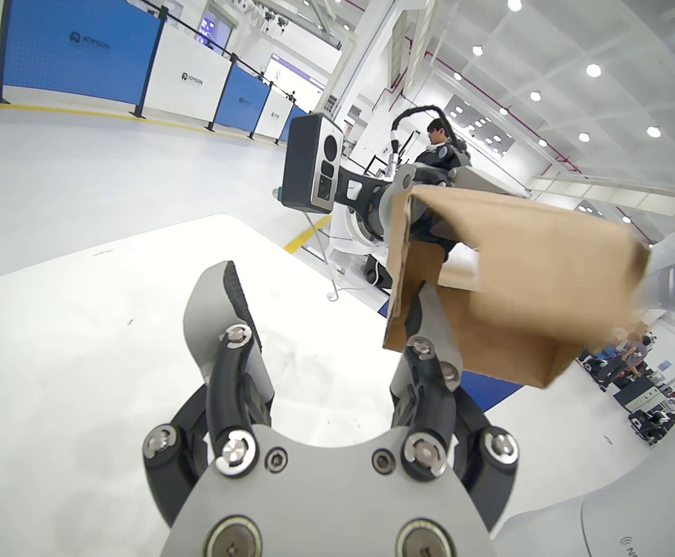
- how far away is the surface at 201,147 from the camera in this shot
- approx. 314.4 cm
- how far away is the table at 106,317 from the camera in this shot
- approx. 31.2 cm
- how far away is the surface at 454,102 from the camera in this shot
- approx. 618.8 cm
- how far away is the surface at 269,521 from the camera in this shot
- approx. 4.9 cm
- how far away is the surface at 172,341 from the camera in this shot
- approx. 33.8 cm
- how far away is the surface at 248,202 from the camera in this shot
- approx. 265.7 cm
